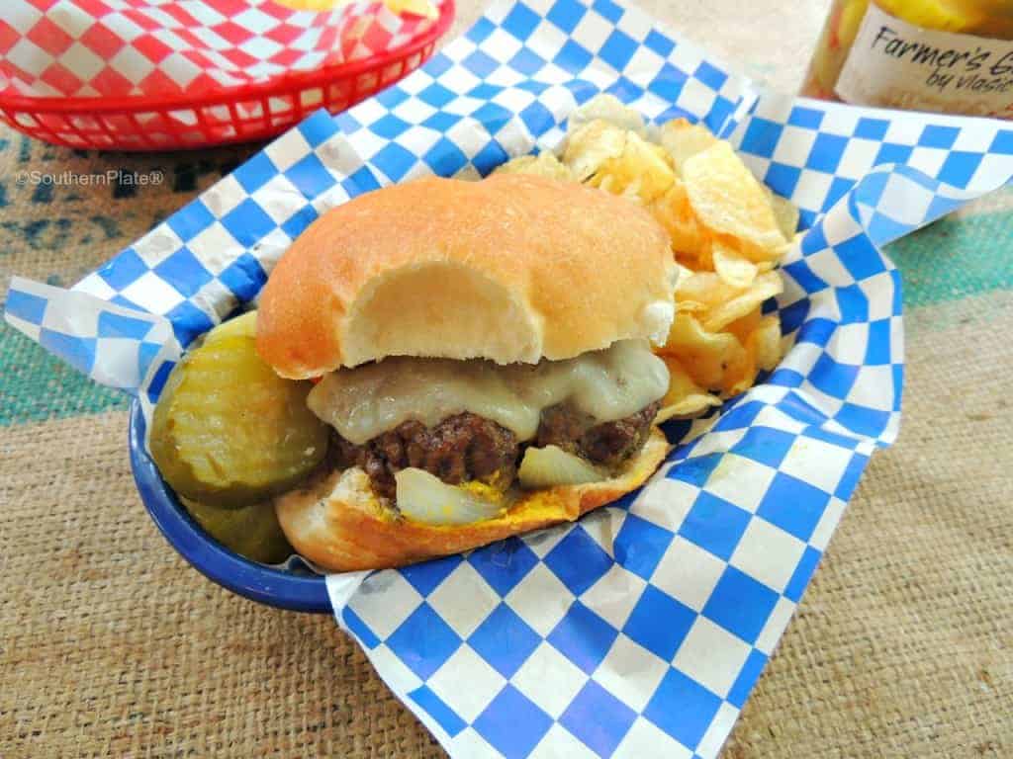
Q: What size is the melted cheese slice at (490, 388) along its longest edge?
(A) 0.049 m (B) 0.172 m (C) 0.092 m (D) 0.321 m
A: (C) 0.092 m
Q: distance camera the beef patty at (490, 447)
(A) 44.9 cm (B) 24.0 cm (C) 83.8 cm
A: (B) 24.0 cm
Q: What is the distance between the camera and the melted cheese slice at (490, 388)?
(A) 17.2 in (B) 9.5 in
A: (B) 9.5 in
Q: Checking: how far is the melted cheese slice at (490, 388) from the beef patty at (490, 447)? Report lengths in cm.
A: 1.5 cm.
